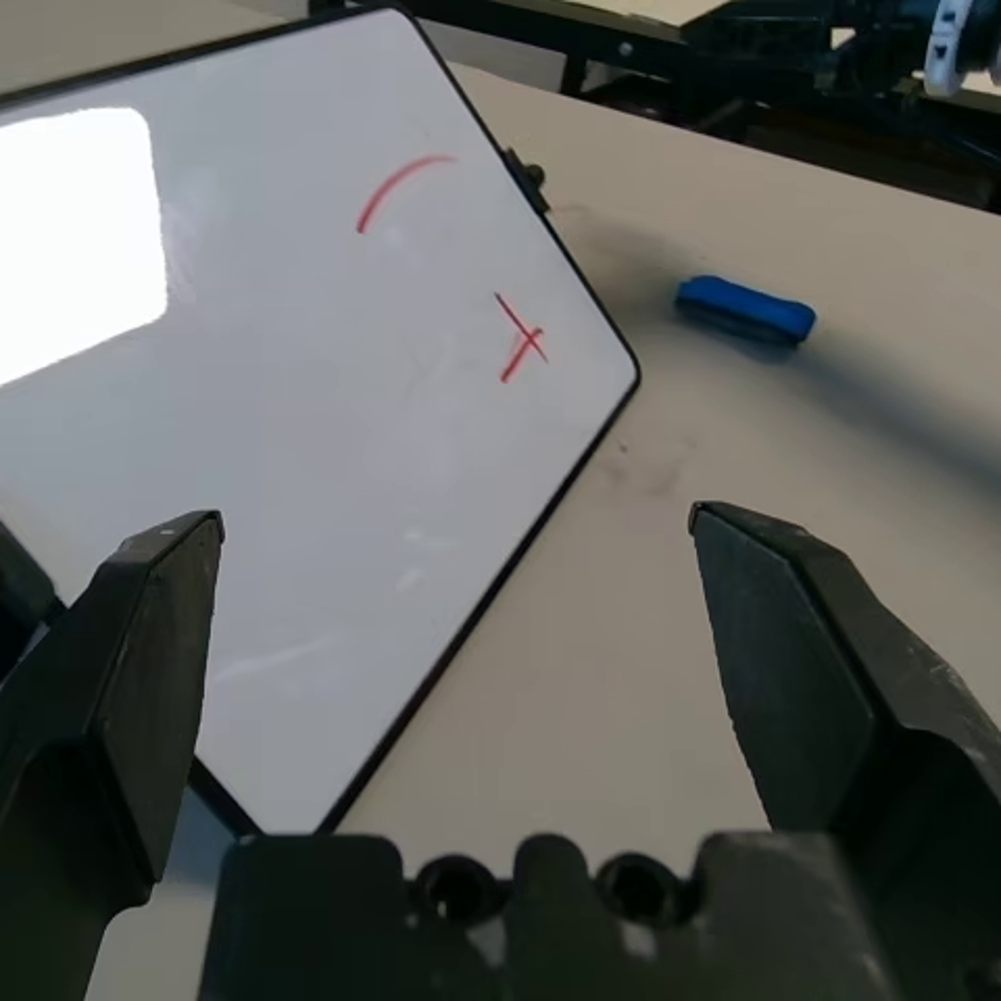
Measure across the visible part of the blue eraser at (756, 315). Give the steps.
Physical size ≈ 7.0 cm
Edges: (678, 291), (807, 331)
Size in the image = sqrt((807 - 678)^2 + (331 - 291)^2) = 135 px
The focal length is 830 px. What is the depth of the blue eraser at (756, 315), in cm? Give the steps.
Distance = focal length * physical size / size in the image = 830 * 7.0 / 135 = 43.0 cm
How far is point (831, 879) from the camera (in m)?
0.060
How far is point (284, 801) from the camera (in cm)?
21.9
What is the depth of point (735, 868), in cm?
6.2
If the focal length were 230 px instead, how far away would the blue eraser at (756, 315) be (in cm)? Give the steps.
Distance = focal length * physical size / size in the image = 230 * 7.0 / 135 = 11.9 cm
